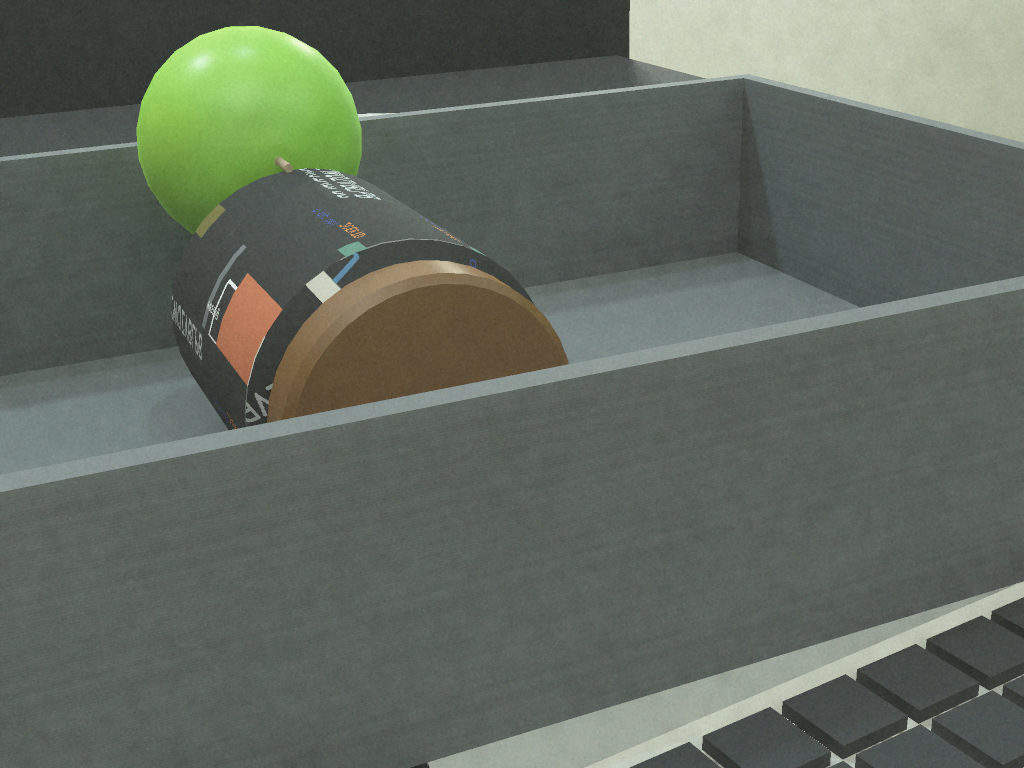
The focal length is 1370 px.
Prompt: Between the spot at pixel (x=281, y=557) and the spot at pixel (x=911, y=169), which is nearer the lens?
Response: That's the spot at pixel (x=281, y=557).

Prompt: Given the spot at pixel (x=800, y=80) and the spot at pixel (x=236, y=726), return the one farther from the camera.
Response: I think the spot at pixel (x=800, y=80).

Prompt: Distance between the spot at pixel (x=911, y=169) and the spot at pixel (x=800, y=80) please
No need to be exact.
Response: My estimate is 97 in.

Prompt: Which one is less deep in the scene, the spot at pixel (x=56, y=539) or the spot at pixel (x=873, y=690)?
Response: The spot at pixel (x=56, y=539) sits closer.

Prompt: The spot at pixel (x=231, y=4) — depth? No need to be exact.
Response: Its depth is about 38 in.

